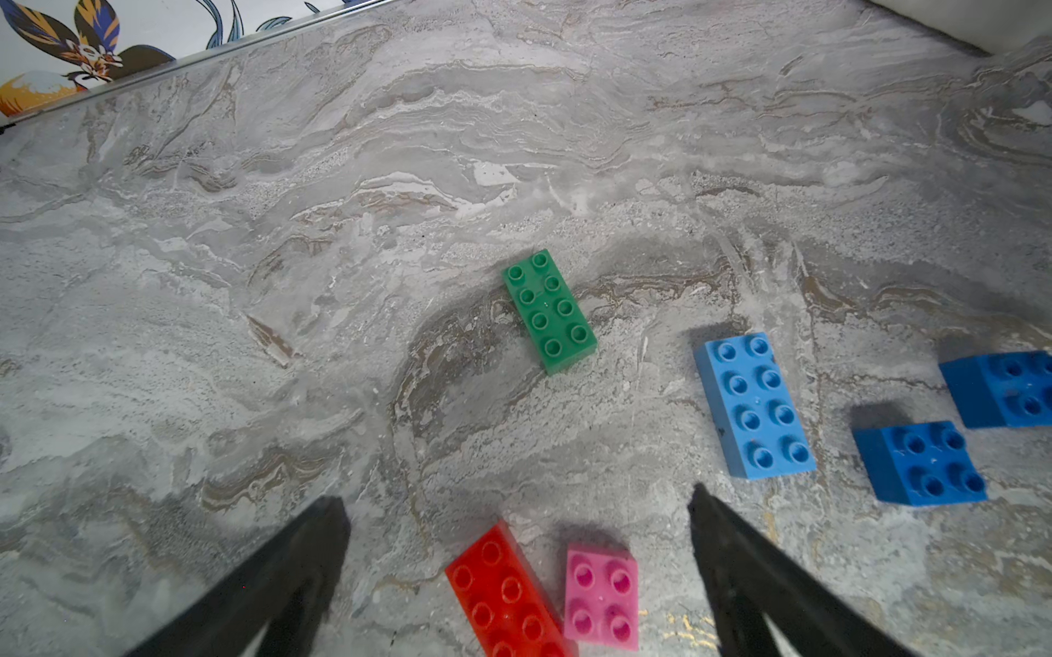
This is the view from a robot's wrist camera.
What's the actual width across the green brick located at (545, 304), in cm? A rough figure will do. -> 3
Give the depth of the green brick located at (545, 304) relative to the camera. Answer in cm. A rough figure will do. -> 21
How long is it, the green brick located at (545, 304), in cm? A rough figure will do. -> 7
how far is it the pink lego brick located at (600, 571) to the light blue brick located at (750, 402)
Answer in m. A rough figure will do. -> 0.11
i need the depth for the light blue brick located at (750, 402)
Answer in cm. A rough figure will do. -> 18
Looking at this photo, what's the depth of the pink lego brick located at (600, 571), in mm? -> 167
